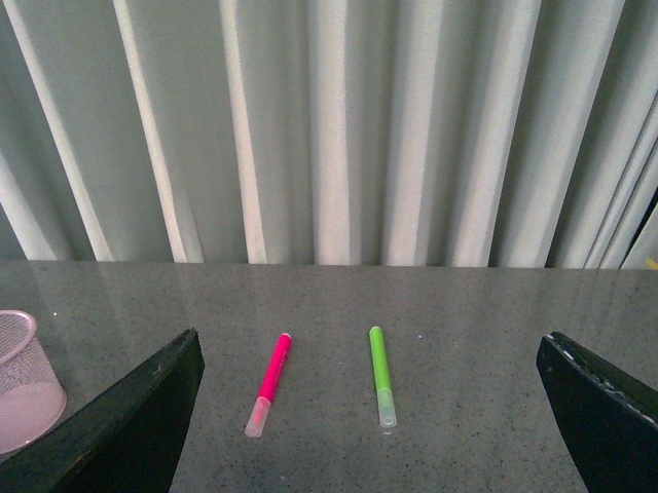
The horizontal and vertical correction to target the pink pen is 7.1 cm left and 26.5 cm down.
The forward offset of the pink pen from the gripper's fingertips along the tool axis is 21.7 cm.
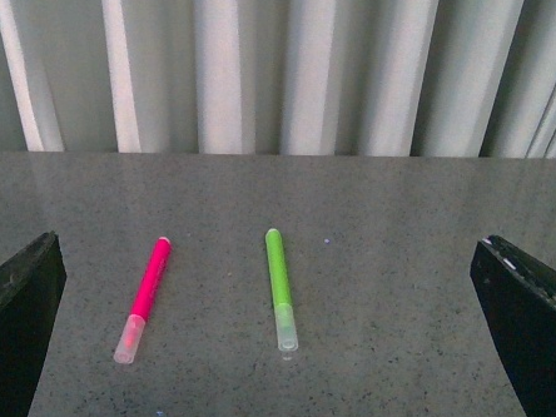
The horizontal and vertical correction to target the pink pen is 7.4 cm left and 26.5 cm down.
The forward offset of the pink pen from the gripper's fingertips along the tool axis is 21.3 cm.
